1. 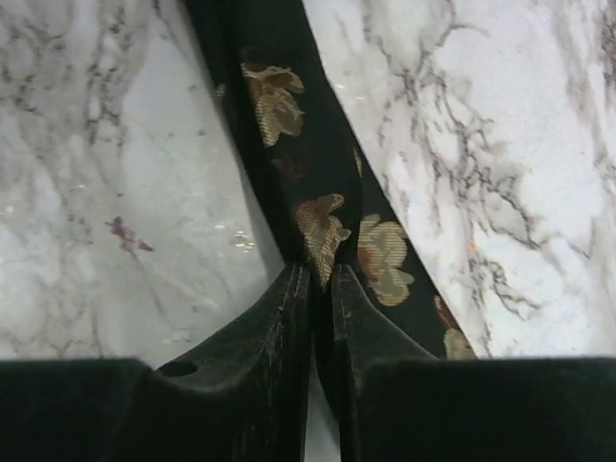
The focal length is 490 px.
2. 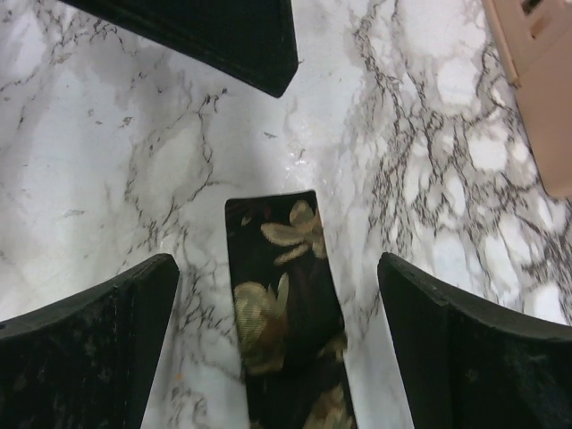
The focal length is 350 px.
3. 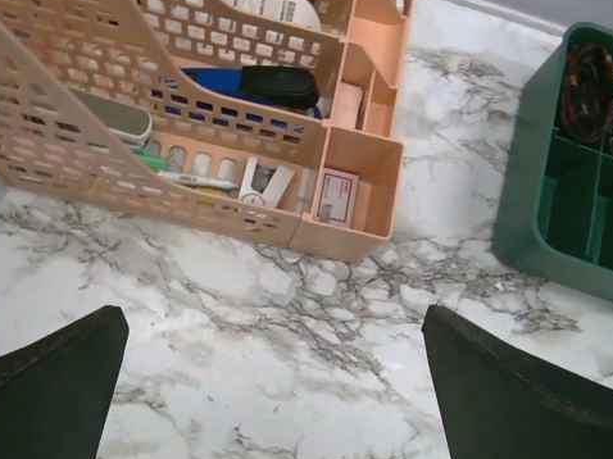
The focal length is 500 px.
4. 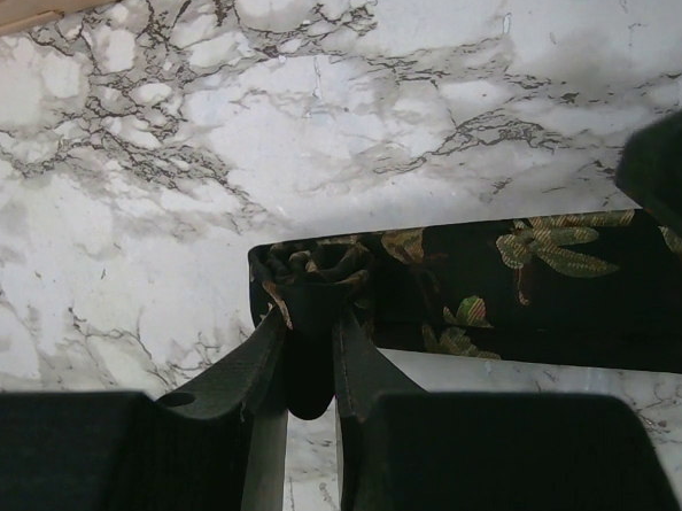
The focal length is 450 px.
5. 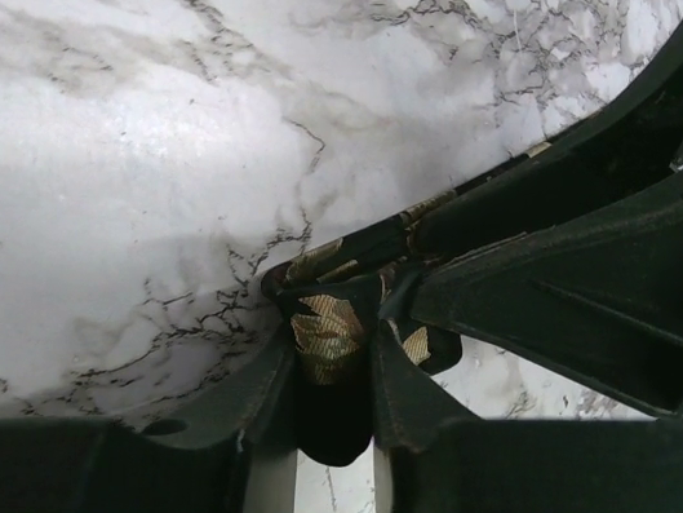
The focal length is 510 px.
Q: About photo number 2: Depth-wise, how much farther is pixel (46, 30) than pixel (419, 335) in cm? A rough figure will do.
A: Roughly 9 cm.
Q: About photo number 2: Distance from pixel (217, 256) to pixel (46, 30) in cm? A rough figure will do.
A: Roughly 16 cm.
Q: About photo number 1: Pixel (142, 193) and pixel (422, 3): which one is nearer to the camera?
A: Pixel (142, 193).
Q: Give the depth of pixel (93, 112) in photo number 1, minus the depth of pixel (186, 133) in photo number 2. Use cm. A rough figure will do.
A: -3 cm.
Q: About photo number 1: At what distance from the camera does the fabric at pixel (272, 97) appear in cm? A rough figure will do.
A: Roughly 16 cm.
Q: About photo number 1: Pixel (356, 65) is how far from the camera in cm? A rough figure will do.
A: Roughly 18 cm.
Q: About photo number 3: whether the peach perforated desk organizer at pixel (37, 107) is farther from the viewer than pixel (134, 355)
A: No.
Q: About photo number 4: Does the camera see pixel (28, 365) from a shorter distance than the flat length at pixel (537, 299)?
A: No.
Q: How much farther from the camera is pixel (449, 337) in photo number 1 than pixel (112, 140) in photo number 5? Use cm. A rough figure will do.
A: 5 cm.
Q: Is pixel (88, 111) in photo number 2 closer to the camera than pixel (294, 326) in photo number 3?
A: Yes.
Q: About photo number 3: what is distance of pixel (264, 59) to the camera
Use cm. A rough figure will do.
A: Roughly 47 cm.
